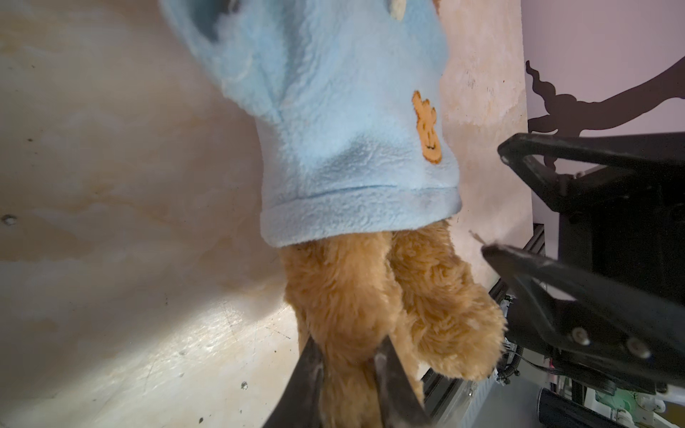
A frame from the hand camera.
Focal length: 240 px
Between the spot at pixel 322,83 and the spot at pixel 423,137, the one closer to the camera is the spot at pixel 322,83.
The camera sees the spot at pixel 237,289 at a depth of 0.14 m.
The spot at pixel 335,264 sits 0.08 m from the camera.
